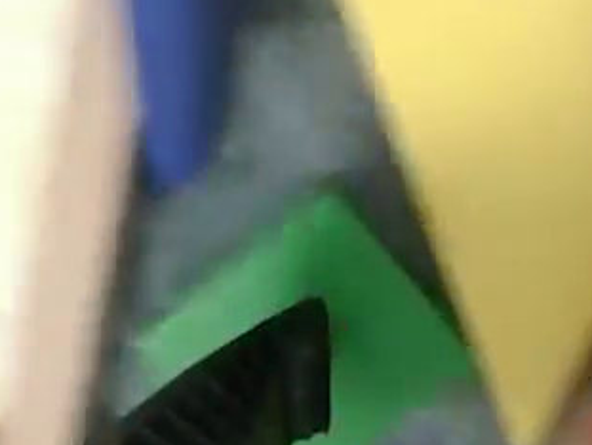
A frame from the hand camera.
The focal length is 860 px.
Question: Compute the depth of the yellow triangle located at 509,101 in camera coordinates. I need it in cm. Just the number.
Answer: 11.3

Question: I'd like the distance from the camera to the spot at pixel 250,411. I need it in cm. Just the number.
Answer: 10.4

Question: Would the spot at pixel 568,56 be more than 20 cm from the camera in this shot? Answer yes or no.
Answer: No.

